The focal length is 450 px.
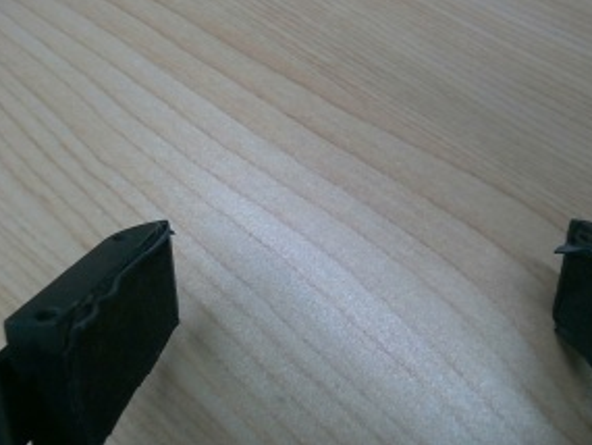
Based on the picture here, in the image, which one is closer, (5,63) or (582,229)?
(582,229)

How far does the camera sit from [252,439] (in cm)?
9.5

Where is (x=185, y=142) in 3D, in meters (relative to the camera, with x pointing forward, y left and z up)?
(0.134, 0.032, 0.024)

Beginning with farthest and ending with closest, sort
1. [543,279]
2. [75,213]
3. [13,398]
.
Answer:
[75,213] → [543,279] → [13,398]

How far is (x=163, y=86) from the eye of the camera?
0.147 meters

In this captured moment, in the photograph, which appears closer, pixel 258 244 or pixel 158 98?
pixel 258 244

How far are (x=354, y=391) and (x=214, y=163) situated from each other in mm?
72

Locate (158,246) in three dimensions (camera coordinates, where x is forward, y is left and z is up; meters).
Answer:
(0.083, 0.024, -0.004)

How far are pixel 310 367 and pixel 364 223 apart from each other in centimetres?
3.7

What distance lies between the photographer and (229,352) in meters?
0.104

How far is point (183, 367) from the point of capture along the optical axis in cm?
10.4

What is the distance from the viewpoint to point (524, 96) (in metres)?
0.125

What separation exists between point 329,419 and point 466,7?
0.134m

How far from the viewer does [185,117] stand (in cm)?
13.9

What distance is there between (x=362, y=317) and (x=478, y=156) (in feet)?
0.178

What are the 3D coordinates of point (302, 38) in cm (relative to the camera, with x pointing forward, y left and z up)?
(14.8, -0.2, 6.1)

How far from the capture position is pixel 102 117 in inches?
5.67

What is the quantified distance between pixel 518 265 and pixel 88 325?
0.295ft

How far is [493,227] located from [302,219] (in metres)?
0.048

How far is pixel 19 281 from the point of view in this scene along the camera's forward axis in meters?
0.120

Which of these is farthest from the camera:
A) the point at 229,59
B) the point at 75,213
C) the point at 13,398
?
the point at 229,59

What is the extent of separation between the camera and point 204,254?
11.6 centimetres

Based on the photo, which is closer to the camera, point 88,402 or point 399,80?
point 88,402
